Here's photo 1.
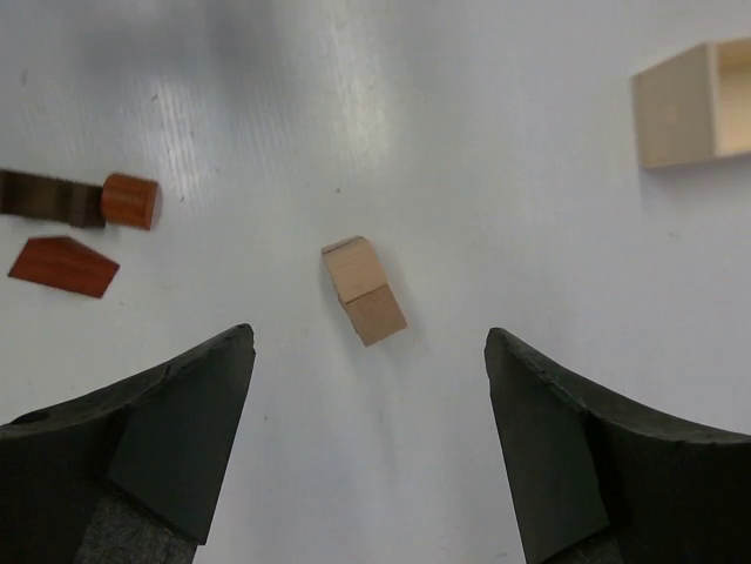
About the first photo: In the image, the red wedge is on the left.
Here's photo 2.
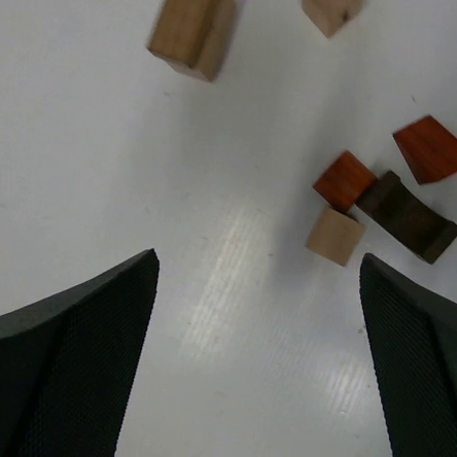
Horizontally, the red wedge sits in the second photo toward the right.
